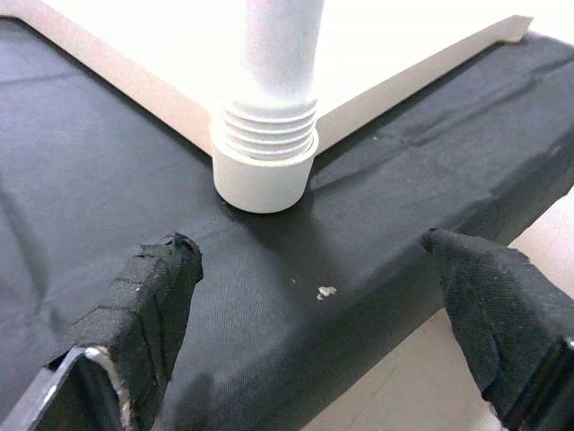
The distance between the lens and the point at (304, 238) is 0.18 metres.
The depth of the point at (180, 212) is 0.18 metres.
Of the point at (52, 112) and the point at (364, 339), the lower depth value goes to the point at (364, 339).
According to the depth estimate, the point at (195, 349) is 0.13 metres from the camera.
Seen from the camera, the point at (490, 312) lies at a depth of 0.08 metres.
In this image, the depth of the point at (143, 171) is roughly 0.20 metres.
